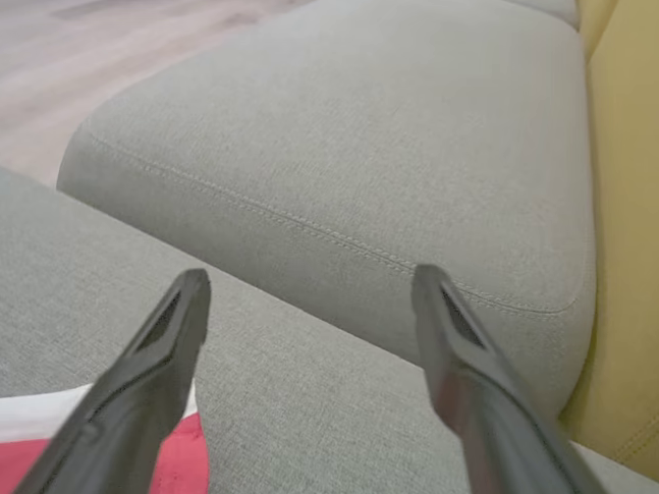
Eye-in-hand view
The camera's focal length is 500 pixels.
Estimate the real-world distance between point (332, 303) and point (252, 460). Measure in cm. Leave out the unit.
22.7
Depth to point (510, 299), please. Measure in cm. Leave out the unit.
42.9
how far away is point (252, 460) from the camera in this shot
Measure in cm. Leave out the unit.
22.8
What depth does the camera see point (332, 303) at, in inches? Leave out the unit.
17.6
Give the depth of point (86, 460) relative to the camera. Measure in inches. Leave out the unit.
2.5
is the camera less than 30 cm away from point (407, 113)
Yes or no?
no
